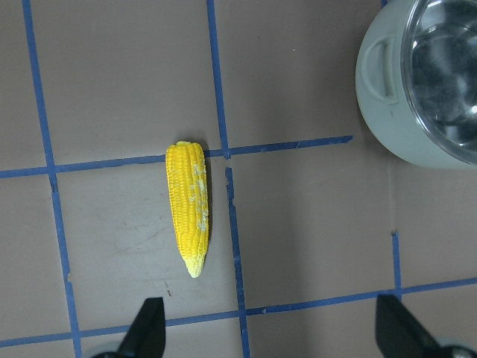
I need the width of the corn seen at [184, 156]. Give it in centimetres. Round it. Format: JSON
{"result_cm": 5}
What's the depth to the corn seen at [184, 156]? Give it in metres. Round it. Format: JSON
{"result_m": 0.45}
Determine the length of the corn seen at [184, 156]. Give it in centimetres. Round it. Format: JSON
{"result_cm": 19}
